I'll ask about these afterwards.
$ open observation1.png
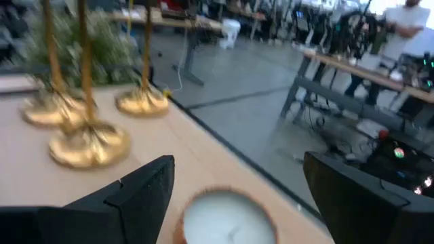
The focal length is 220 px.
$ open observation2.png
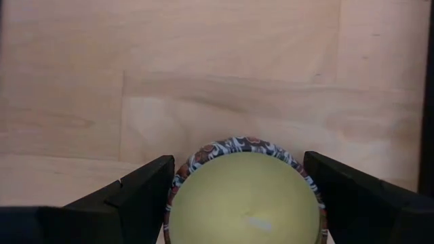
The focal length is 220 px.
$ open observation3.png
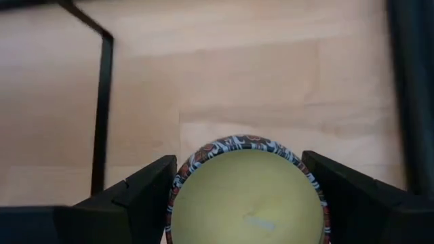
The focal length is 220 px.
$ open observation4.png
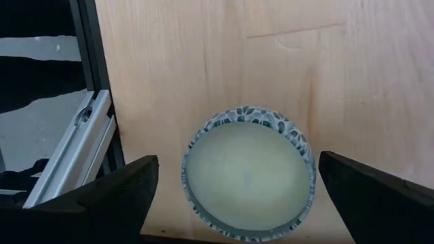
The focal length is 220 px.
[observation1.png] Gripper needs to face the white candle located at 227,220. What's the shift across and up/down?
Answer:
Left by 0.5 centimeters, down by 4.5 centimeters.
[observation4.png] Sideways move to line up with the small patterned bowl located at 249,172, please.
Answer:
Right by 0.4 centimeters.
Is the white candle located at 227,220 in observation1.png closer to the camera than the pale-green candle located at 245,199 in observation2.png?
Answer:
No.
